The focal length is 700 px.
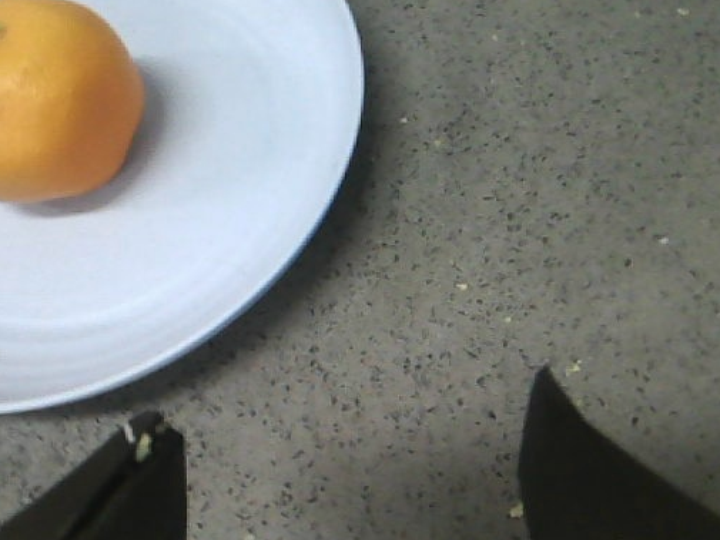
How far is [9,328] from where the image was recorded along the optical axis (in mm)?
247

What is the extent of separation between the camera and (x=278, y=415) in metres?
0.226

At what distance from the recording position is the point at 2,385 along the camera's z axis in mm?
223

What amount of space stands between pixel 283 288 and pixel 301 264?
1.1cm

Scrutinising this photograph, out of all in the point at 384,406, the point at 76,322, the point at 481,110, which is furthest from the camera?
the point at 481,110

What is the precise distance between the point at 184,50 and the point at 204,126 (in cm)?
4.2

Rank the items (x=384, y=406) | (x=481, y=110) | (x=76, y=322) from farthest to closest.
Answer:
(x=481, y=110)
(x=76, y=322)
(x=384, y=406)

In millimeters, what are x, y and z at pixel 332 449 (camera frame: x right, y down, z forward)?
(-9, 56, 220)

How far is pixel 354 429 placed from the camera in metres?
0.222

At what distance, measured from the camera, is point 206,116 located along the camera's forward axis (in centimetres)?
28.0

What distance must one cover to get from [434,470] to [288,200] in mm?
105

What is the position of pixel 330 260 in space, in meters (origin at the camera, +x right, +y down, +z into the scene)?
(-0.011, -0.004, 0.250)

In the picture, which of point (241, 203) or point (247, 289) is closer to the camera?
point (247, 289)

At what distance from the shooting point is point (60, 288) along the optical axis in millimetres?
253

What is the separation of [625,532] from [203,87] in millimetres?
250

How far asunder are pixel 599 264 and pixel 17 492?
0.205m

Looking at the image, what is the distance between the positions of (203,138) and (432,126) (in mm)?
90

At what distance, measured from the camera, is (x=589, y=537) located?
3.53 inches

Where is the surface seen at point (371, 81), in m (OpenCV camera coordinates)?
(0.005, -0.076, 0.285)

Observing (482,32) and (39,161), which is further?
(482,32)

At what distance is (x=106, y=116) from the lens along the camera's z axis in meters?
0.241

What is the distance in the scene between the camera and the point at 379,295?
0.242m

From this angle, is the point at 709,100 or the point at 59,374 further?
the point at 709,100
